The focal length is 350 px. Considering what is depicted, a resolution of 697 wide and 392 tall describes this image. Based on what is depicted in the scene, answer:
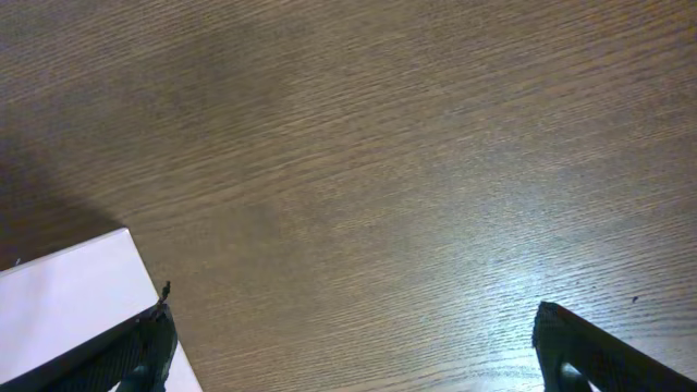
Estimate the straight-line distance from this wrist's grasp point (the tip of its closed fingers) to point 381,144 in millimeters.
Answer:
142

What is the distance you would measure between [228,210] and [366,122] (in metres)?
0.10

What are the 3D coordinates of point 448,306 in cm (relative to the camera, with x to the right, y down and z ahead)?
(6.8, 7.4, 23.2)

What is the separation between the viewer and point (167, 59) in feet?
0.71

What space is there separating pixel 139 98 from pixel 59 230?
107 mm

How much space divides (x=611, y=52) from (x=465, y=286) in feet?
0.54

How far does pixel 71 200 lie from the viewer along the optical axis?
233 millimetres

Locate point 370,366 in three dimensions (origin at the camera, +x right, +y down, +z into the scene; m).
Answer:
(0.017, 0.118, 0.241)

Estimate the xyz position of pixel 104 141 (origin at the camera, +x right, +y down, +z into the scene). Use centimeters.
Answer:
(-15.6, -3.5, 22.6)

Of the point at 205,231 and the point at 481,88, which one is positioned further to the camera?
the point at 205,231

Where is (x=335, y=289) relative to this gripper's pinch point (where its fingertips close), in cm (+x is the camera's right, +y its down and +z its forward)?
(-0.6, 2.8, 13.9)

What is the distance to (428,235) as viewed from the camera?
0.23 metres

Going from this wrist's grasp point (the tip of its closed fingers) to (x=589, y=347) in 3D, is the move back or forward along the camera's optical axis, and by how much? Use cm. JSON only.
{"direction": "back", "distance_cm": 2.2}

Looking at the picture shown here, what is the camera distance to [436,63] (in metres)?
0.21

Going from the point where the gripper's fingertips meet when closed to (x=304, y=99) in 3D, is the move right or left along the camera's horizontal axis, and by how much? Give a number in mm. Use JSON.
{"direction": "left", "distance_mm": 25}

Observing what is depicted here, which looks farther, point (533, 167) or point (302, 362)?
point (302, 362)

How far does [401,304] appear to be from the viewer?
23.3cm

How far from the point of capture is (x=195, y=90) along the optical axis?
0.717 ft

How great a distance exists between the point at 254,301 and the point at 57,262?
0.447 feet

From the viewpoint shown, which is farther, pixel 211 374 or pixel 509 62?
pixel 211 374

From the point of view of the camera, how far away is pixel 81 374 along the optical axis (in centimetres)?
6.3

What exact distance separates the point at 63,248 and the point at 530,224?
0.31 m

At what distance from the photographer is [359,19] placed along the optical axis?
0.683ft

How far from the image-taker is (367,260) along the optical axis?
0.23m

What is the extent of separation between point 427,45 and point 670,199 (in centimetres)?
17.7
